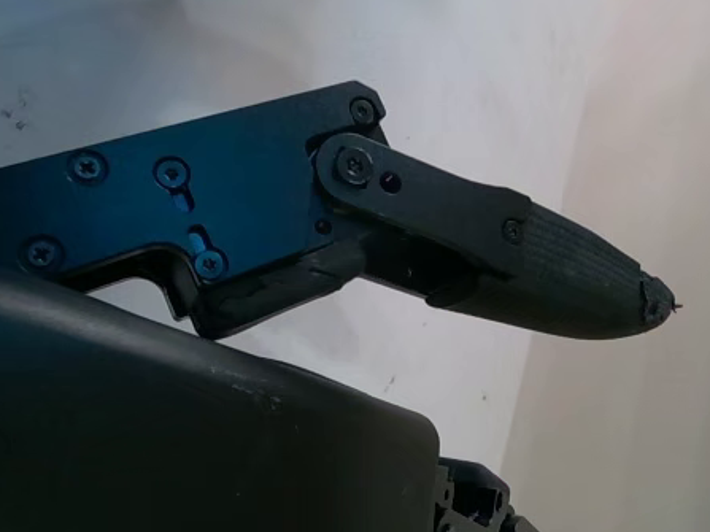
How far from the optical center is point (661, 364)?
61.4cm

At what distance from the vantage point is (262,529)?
0.223 ft

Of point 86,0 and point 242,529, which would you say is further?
point 86,0

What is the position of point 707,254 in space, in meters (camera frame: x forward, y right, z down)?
(0.633, 0.373, -0.012)

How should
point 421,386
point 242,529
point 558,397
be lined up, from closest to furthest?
1. point 242,529
2. point 421,386
3. point 558,397

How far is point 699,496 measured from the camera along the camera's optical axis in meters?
0.57

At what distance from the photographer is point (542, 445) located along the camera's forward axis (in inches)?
24.49

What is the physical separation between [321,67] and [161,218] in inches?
8.46

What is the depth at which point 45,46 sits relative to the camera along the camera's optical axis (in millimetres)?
176

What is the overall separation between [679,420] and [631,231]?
20.2 centimetres

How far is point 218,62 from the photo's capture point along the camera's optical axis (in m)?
0.23

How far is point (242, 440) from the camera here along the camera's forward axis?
0.07 metres

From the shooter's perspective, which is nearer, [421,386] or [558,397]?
[421,386]

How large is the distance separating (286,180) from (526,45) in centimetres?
43.7

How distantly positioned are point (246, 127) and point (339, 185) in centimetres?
1.4

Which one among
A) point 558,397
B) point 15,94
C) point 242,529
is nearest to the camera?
point 242,529

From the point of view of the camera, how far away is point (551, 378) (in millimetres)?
636

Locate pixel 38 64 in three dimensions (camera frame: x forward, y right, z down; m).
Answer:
(0.175, -0.086, -0.055)

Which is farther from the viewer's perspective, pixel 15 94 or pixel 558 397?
pixel 558 397

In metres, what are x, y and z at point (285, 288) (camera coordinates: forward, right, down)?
(0.083, -0.009, 0.003)

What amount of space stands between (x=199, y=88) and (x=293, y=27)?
0.191 ft

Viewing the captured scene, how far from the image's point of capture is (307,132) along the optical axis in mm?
86

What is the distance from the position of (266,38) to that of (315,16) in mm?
34
